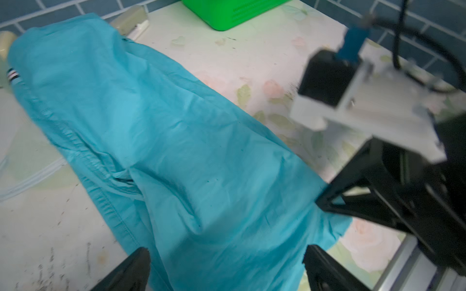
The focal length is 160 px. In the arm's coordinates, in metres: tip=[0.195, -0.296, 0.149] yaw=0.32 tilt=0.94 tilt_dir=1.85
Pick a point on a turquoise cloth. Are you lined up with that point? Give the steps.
Turquoise cloth: at (201, 190)
Spot straight below the gripper: (224, 242)
Error right in the picture ≈ -0.028 m
Error up in the picture ≈ 0.052 m
Picture right, in the arm's axes = (cos(yaw), sin(yaw)) = (cos(0.32), sin(0.32)) = (0.949, 0.315)
Picture up, in the arm's axes = (-sin(yaw), cos(yaw)) = (-0.315, 0.949)
Move = error right × picture right + error up × picture up = -0.028 × (0.949, 0.315) + 0.052 × (-0.315, 0.949) = (-0.043, 0.041) m
New position = tip + move = (0.195, -0.296) + (-0.043, 0.041) = (0.152, -0.255) m
Distance to move = √((-0.043)² + 0.041²) = 0.059 m
Lined up (within 0.02 m)? 0.059 ≥ 0.02, so no
